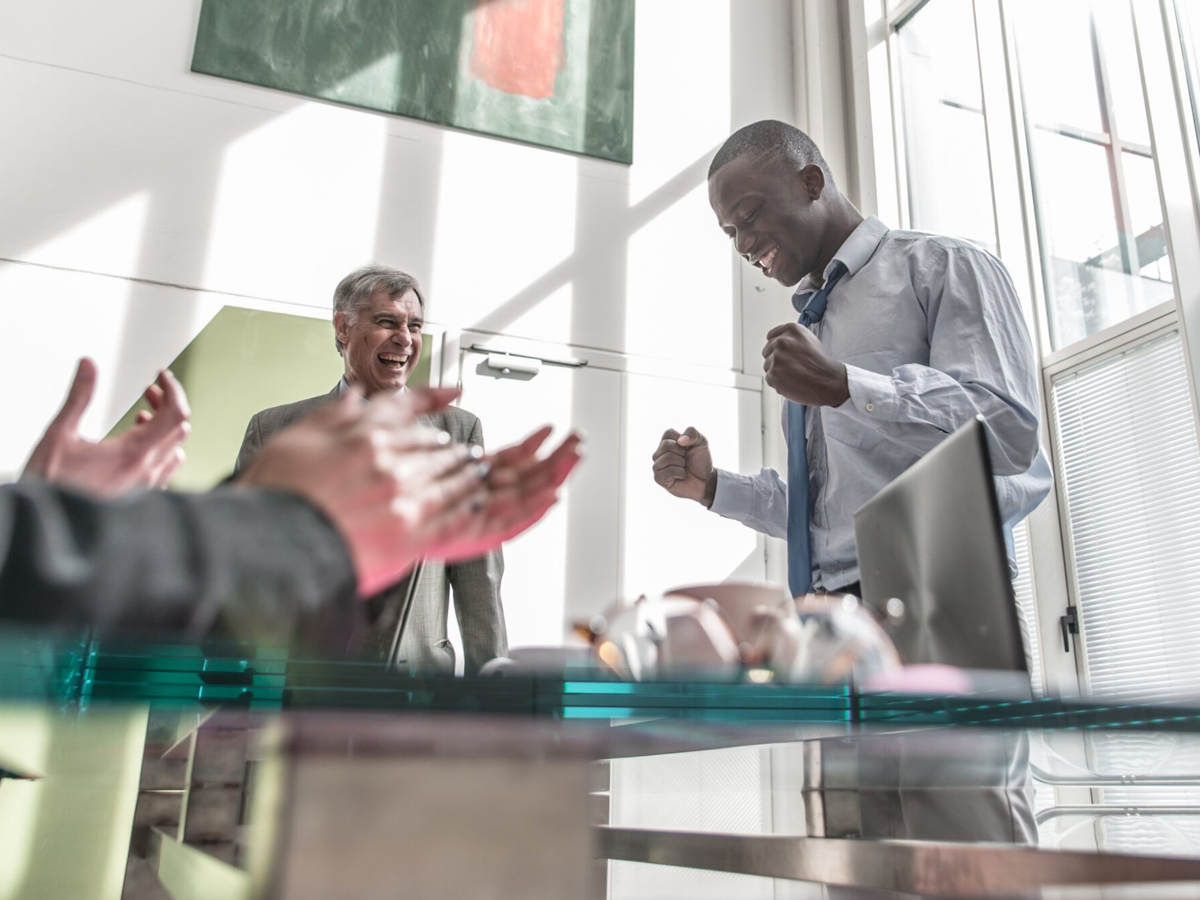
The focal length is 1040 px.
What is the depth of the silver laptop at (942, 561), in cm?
90.4
